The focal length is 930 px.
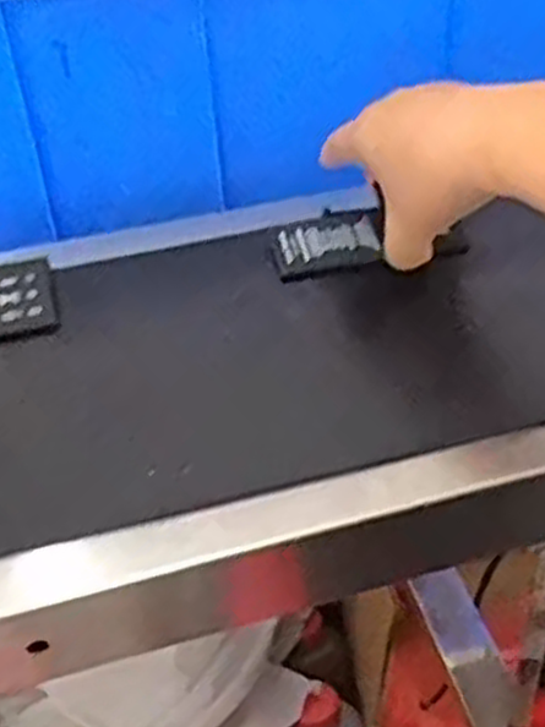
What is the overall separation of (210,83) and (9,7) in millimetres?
136

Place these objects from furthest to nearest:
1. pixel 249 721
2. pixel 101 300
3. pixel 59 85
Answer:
pixel 249 721 > pixel 59 85 > pixel 101 300

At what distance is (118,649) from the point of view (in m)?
0.37

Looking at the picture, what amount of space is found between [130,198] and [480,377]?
0.31m

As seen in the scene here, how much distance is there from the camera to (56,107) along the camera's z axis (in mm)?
637

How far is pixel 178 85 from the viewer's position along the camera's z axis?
2.110ft

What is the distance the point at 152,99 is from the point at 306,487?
1.200ft

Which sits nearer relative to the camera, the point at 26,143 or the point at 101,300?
the point at 101,300

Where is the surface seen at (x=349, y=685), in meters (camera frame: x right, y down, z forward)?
(0.070, 0.292, 0.834)

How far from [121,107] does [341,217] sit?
0.703ft

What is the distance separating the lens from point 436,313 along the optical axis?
1.625 feet

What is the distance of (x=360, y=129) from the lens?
0.46 m

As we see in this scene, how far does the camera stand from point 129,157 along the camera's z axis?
0.67m

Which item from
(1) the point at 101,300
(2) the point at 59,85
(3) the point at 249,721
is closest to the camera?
(1) the point at 101,300

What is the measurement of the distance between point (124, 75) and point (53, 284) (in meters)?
0.21

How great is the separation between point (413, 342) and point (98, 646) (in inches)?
9.17

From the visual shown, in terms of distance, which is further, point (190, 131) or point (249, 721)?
point (249, 721)

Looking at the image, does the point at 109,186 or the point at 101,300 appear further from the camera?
the point at 109,186

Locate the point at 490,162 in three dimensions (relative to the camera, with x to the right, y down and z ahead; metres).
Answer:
(0.089, -0.082, 0.376)

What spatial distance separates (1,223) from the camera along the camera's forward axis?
671 millimetres

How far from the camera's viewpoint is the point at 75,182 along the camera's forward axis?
2.187ft

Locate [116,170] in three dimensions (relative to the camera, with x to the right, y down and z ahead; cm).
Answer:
(-11.0, -13.7, 67.0)

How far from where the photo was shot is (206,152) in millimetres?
672
